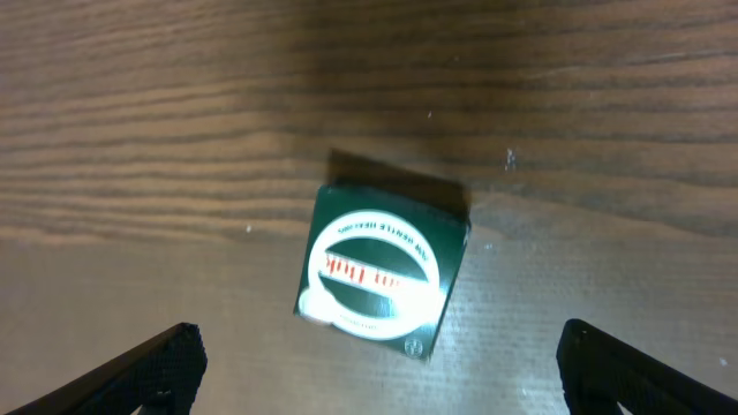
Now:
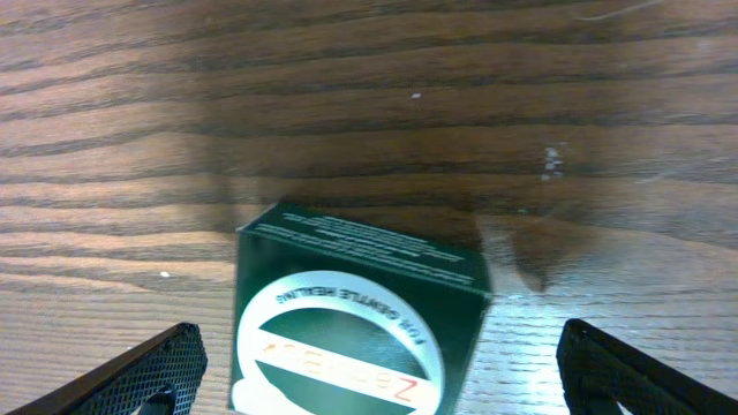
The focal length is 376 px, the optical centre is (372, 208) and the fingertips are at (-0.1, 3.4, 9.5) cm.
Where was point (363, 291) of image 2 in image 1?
[394, 224]
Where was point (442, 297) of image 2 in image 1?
[441, 229]
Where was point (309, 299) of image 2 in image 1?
[359, 230]
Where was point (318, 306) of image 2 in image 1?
[364, 235]
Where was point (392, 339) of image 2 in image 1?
[409, 257]
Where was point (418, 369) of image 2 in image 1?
[424, 277]
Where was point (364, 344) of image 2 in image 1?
[391, 260]
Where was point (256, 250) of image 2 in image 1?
[327, 201]
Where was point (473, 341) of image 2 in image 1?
[460, 260]
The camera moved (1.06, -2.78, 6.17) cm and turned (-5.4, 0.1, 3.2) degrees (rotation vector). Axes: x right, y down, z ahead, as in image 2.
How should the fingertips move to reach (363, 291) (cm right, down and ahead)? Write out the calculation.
Same point in image 1: (394, 224)
Lens distortion: small
With the camera's turn undone = (394, 224) rotated by (5.4, -0.1, -3.2) degrees = (393, 187)
Disparity in y = 187 − 291 = -104 px
Pixels from centre = 187 − 208 = -21 px
Depth = (focal length × move down − pixels from centre × move ahead) / disparity = (376 × (-2.78) − (-21) × 6.17) / (-104) = (-1045.28 − (-129.57)) / (-104) = -915.71 / (-104) = 8.8 cm
Right of the camera = (x − centre x) × depth / focal length = (363 − 372) × 8.8 / 376 = -0.2 cm
Down from the camera = (y − centre y) × depth / focal length = (291 − 208) × 8.8 / 376 = 1.9 cm
Offset = (right, down, depth) − fingertips = (-0.2, 1.9, 8.8) − (-0.1, 3.4, 9.5) = (-0.1, -1.5, -0.7) cm
Is that point where the fingertips would close? maybe
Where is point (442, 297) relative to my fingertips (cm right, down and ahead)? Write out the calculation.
Same point in image 1: (441, 229)
Lens distortion: small
With the camera's turn undone = (441, 229) rotated by (5.4, -0.1, -3.2) degrees = (440, 190)
Disparity in y = 190 − 297 = -107 px
Pixels from centre = 190 − 208 = -18 px
Depth = (focal length × move down − pixels from centre × move ahead) / disparity = (376 × (-2.78) − (-18) × 6.17) / (-107) = (-1045.28 − (-111.06)) / (-107) = -934.22 / (-107) = 8.7 cm
Right of the camera = (x − centre x) × depth / focal length = (442 − 372) × 8.7 / 376 = 1.6 cm
Down from the camera = (y − centre y) × depth / focal length = (297 − 208) × 8.7 / 376 = 2.1 cm
Offset = (right, down, depth) − fingertips = (1.6, 2.1, 8.7) − (-0.1, 3.4, 9.5) = (1.7, -1.3, -0.8) cm
Is that point where the fingertips would close? maybe
